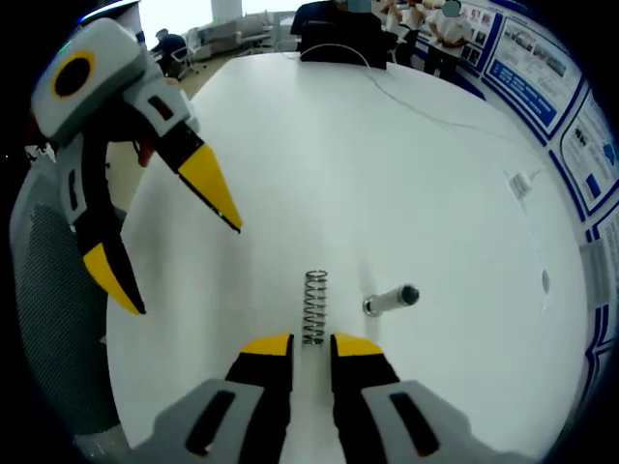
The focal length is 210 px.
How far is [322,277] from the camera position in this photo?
0.15m

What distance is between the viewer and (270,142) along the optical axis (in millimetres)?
210

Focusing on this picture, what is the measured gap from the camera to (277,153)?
20.2cm

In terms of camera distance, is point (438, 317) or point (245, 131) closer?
point (438, 317)

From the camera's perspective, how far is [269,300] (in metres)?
0.14

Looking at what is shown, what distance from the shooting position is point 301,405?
4.27 inches

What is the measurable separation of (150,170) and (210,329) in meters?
0.21

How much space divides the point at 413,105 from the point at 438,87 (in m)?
0.28

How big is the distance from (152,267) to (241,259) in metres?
0.09

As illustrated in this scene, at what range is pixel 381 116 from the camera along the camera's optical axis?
251 millimetres

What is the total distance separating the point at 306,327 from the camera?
0.13 metres

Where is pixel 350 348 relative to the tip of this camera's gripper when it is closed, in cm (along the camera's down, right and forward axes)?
(-1.2, 1.3, -4.4)

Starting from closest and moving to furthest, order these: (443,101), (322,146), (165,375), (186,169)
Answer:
1. (186,169)
2. (165,375)
3. (322,146)
4. (443,101)

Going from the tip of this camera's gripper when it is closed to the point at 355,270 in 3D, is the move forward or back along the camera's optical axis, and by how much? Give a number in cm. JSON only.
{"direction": "forward", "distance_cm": 2.8}

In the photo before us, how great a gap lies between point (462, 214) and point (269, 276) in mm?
214

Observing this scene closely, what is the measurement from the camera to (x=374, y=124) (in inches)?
9.43

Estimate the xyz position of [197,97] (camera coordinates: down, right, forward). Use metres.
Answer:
(-0.272, -0.222, 0.274)

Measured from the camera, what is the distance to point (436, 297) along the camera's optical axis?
5.76 inches

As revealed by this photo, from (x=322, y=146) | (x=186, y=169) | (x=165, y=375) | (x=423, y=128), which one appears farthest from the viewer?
(x=423, y=128)

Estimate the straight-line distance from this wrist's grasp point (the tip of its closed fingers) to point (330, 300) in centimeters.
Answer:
2.6

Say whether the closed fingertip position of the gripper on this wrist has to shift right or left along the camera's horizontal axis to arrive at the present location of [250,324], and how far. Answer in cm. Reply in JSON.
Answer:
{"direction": "left", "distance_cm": 4.9}

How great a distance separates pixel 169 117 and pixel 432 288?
22.4 cm

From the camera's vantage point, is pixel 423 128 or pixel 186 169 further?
pixel 423 128

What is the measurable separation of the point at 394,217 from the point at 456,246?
0.08m

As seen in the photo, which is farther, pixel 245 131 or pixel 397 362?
pixel 245 131

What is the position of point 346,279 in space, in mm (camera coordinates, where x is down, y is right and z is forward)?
(31, 25, 150)

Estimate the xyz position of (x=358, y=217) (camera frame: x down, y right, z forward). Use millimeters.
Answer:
(-18, 39, 174)
